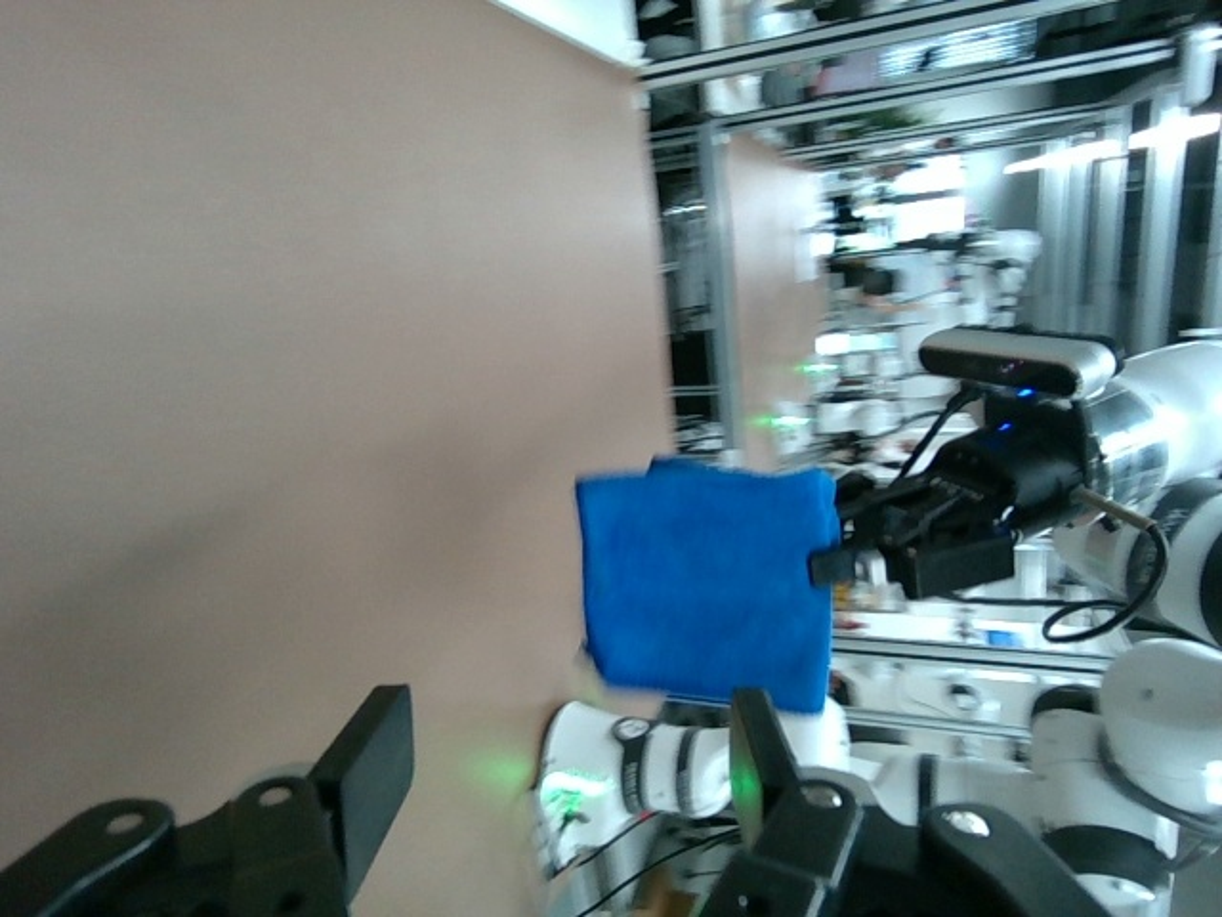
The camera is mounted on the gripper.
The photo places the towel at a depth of forty-four centimetres.
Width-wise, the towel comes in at fifteen centimetres.
